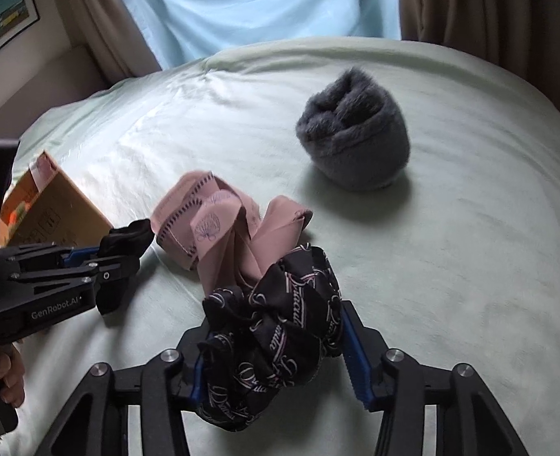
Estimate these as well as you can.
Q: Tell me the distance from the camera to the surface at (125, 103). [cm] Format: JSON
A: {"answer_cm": 65.5}
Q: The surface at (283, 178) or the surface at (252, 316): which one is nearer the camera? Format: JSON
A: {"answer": "surface at (252, 316)"}
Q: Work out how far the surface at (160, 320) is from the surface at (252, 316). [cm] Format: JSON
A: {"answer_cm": 10.3}
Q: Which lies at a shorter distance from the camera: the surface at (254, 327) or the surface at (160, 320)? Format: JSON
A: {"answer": "surface at (254, 327)"}
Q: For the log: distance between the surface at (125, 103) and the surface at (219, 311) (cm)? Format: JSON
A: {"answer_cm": 88.1}
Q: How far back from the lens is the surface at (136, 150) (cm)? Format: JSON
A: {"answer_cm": 34.7}
